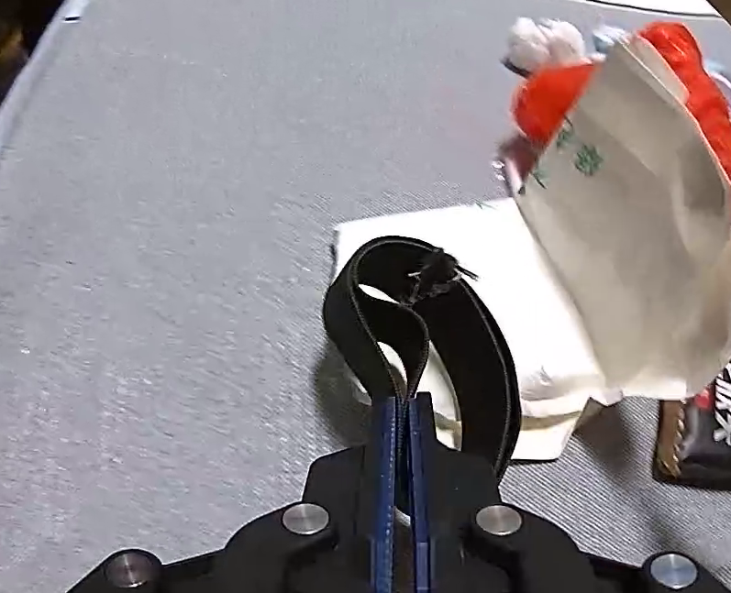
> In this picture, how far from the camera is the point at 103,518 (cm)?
The camera is separated from the point at 103,518 by 13.1 centimetres.
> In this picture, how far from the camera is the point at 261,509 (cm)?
The camera is separated from the point at 261,509 by 14.1 centimetres.
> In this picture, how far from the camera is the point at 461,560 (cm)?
The camera is separated from the point at 461,560 by 7.4 centimetres.
